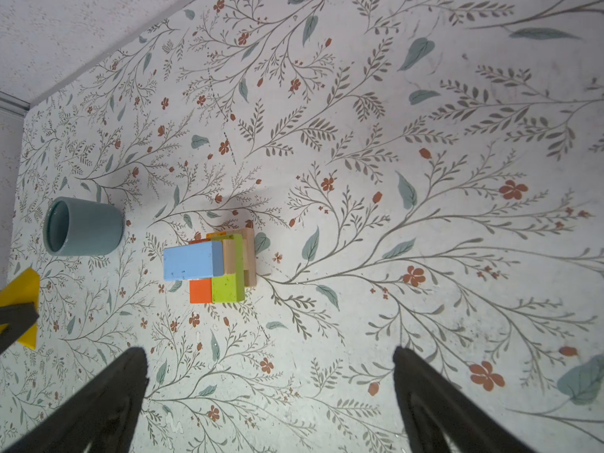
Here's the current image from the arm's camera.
Would a sideways shift to the camera's left take the gripper away from or toward the teal cup near [84, 227]?
Toward.
Seen from the wrist camera, if a straight sideways move brings the gripper against the teal cup near [84, 227], which side of the teal cup near [84, 227], left or right, stays untouched?
Left.
Sorting items by how far they are from the camera, farthest first, does the teal cup near [84, 227] come after the tower near [210, 267]?
No.
